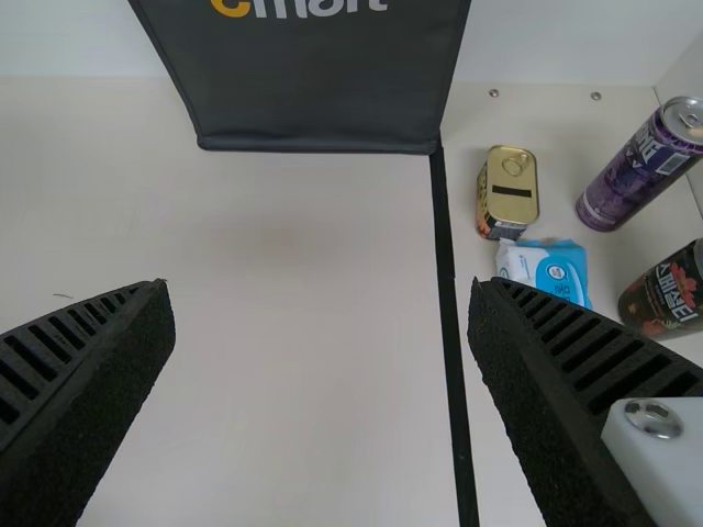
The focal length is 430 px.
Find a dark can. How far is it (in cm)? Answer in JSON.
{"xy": [662, 304], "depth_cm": 39.5}
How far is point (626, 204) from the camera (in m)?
0.453
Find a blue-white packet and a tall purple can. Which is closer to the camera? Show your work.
Blue-white packet: pixel (553, 268), depth ≈ 42.3 cm
Tall purple can: pixel (665, 147), depth ≈ 38.1 cm
Comparison: 38.1 < 42.3
Closer: tall purple can
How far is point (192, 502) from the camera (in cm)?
37.8
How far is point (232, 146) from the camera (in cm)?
53.7
